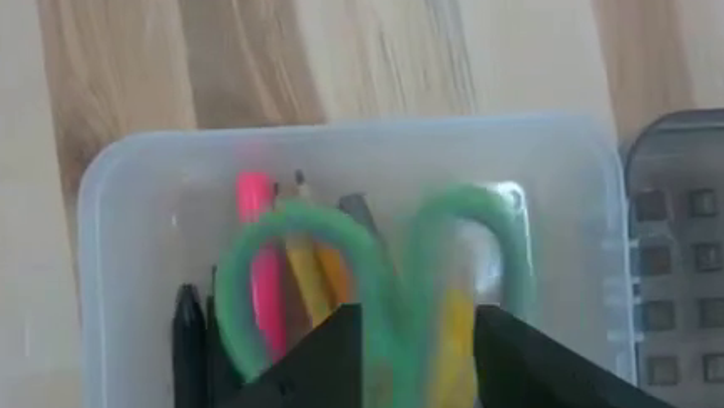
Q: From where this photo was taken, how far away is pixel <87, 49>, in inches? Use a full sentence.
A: Seen from the camera, pixel <87, 49> lies at a depth of 6.7 in.
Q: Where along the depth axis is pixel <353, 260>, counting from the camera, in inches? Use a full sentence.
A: Relative to the camera, pixel <353, 260> sits at a depth of 6.0 in.
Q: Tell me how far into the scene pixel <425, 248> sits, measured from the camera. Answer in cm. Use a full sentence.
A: From the lens, pixel <425, 248> is about 15.8 cm away.
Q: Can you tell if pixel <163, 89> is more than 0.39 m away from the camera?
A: no
